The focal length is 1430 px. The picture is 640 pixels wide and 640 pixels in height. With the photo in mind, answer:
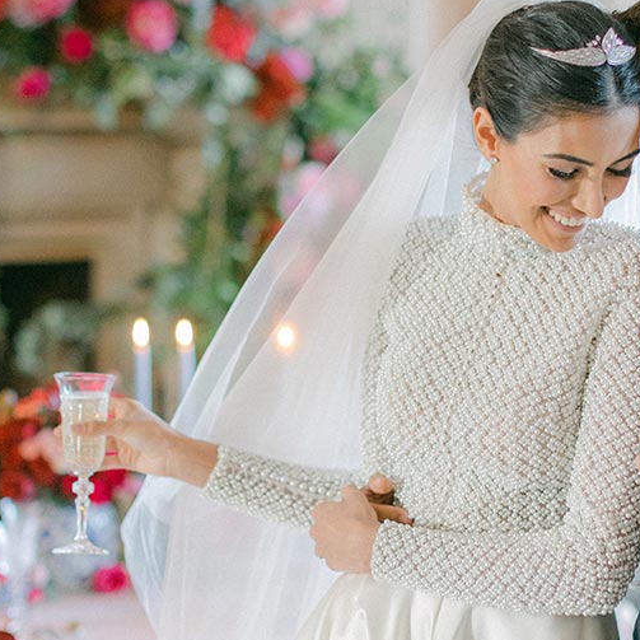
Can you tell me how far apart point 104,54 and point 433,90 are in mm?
2189

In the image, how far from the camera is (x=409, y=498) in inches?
84.3

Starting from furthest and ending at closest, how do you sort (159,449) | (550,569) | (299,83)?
1. (299,83)
2. (159,449)
3. (550,569)

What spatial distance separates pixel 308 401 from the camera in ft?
7.82

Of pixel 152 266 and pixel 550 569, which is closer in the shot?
pixel 550 569

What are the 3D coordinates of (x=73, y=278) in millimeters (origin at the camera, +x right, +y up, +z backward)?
(-864, 147, -5015)

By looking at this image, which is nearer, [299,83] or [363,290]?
[363,290]

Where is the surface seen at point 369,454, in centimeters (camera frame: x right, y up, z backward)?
(8, -21, -222)

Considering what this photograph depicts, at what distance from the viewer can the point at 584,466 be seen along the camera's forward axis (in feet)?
6.21

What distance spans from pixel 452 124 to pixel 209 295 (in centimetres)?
223

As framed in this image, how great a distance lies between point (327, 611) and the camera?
218 cm

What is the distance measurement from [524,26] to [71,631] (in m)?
1.63

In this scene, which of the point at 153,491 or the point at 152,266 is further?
the point at 152,266

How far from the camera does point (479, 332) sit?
210 cm

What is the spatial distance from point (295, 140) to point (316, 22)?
367 mm

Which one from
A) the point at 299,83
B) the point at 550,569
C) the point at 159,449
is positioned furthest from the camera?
the point at 299,83

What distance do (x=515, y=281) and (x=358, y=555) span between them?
18.1 inches

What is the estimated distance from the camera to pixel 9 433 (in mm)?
3237

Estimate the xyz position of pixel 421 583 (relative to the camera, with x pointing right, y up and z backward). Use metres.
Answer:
(0.14, -0.37, -2.00)

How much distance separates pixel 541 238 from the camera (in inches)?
80.8

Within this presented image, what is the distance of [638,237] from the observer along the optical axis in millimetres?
2022

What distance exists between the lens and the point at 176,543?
2419mm

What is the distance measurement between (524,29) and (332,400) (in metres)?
0.70
